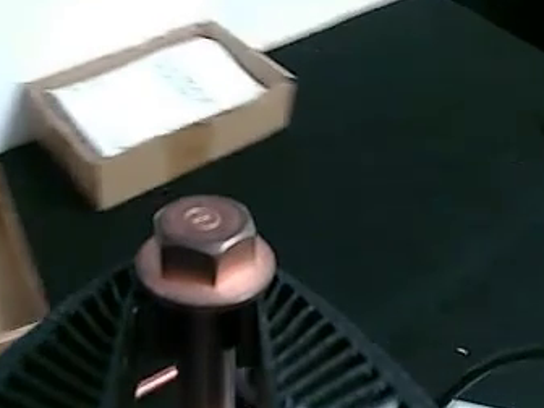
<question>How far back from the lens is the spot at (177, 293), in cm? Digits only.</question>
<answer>11.3</answer>
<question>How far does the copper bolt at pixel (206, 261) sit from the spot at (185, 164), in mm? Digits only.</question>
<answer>462</answer>
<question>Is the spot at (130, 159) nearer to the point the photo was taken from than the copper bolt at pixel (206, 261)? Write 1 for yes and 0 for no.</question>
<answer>0</answer>
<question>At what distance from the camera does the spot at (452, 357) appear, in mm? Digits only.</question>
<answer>487</answer>
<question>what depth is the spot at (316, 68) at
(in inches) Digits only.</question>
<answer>26.3</answer>
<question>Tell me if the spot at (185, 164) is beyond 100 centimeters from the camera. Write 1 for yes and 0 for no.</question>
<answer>0</answer>
